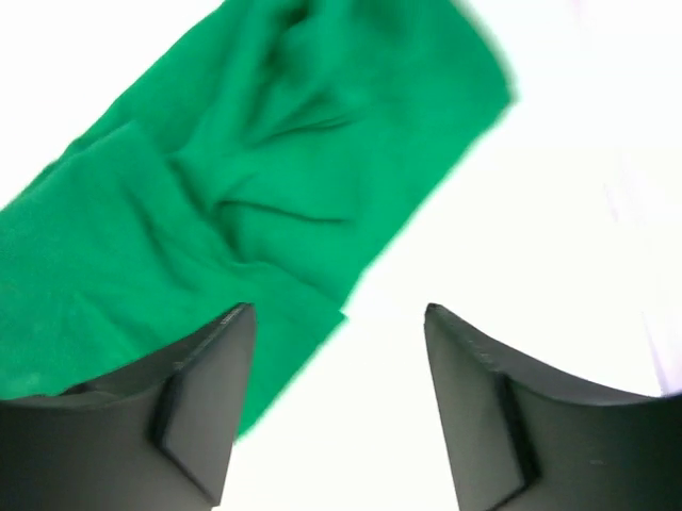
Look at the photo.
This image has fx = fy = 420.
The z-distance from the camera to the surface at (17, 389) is 7 inches.
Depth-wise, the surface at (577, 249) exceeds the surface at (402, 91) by 4 inches.
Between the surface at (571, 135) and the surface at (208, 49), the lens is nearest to the surface at (208, 49).
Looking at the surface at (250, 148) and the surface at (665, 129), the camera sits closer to the surface at (250, 148).
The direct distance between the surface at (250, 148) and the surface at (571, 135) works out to 11 inches.
